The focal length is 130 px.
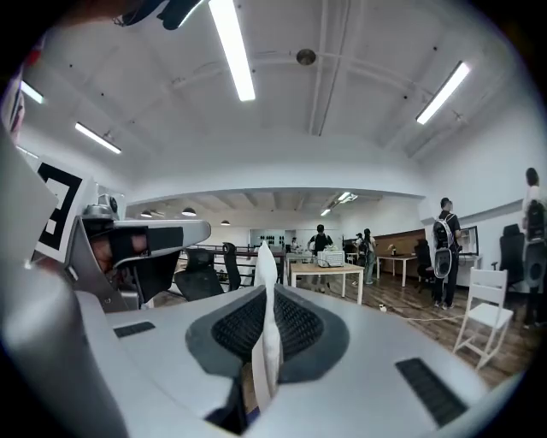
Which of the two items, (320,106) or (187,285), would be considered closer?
(187,285)

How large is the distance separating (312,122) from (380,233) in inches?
160.77

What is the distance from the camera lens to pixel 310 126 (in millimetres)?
2037

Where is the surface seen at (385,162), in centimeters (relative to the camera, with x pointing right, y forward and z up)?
(230.0, 203.8, 119.2)

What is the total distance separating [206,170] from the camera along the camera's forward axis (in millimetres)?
2265

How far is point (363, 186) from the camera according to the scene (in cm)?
199.3

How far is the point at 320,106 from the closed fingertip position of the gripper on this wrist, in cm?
265.4

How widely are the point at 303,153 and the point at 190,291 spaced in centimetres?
250.1

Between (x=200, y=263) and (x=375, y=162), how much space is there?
10.517 ft

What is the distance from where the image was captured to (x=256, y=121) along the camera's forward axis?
2146 millimetres

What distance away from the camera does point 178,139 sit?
92.86 inches

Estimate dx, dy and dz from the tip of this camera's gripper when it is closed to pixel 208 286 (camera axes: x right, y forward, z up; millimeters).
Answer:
(-519, 798, -468)

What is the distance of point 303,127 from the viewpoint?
2.241 m

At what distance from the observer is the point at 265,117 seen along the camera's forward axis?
6.704 feet

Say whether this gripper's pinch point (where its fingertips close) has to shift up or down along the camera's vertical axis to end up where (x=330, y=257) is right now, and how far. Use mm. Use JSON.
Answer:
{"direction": "down", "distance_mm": 525}

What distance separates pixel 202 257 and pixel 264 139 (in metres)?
2.331

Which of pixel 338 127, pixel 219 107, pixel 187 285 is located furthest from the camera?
pixel 338 127

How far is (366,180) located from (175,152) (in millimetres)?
4134

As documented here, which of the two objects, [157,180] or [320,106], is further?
[157,180]

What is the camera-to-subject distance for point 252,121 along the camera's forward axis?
7.022ft

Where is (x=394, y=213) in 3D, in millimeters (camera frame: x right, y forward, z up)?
(3641, 3077, 226)

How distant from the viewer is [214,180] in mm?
2214

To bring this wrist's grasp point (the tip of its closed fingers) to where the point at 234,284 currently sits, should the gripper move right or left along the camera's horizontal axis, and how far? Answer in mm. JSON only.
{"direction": "left", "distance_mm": 480}

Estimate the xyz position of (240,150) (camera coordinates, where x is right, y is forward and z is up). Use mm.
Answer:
(-641, 2266, 1341)

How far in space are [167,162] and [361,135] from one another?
4.429m

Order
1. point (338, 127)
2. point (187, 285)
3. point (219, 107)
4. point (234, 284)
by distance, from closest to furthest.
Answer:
1. point (187, 285)
2. point (234, 284)
3. point (219, 107)
4. point (338, 127)
